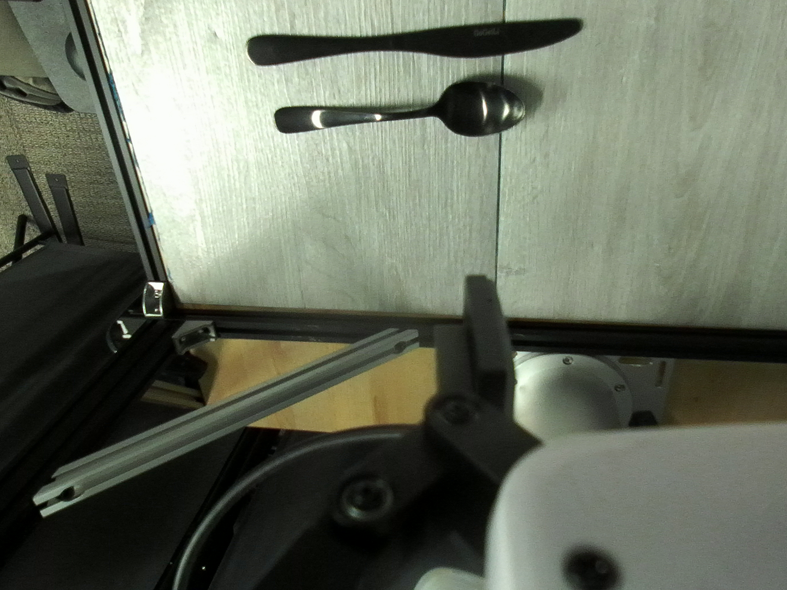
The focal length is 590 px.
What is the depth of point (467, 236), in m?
0.496
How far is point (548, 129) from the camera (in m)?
0.442
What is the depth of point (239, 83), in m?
0.458
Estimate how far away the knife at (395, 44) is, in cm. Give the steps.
Actual size ≈ 23.7 cm
Edge pixels: (248, 53), (573, 35)
Size in pixels = sqrt((573 - 248)^2 + (53 - 35)^2) = 325 px
Distance from the camera = focal length * actual size / size in pixels = 590 * 23.7 / 325 = 43.0 cm
